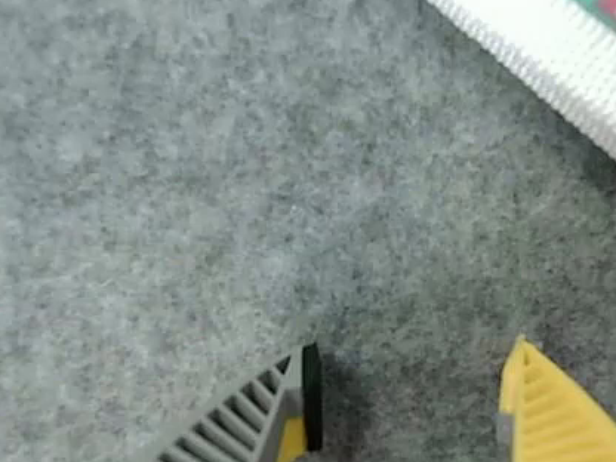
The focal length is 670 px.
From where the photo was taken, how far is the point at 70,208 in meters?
0.125

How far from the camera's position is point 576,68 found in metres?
0.092

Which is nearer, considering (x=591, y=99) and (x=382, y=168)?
(x=591, y=99)

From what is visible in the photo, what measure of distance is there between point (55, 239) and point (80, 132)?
0.020 m

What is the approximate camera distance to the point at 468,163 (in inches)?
4.68

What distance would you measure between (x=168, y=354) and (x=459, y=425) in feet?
0.179

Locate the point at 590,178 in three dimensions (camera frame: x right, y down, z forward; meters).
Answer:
(0.050, -0.009, 0.117)

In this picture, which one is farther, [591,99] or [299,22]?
[299,22]

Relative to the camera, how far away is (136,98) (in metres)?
0.124

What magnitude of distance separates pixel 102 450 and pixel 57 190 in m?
0.048

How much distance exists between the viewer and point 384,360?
0.121 meters

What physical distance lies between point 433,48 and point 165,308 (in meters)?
0.067

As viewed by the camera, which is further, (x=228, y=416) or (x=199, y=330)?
(x=199, y=330)

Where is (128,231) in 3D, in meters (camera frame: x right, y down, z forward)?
(-0.033, 0.000, 0.124)

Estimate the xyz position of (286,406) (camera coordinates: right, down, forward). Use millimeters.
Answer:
(-3, 28, 106)

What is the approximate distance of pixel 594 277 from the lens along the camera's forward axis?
11.7 cm

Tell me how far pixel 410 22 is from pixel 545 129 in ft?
0.099

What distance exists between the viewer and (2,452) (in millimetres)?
127

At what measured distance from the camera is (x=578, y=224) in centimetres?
11.7

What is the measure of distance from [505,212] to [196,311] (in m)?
0.059

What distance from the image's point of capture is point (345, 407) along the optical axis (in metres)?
0.121
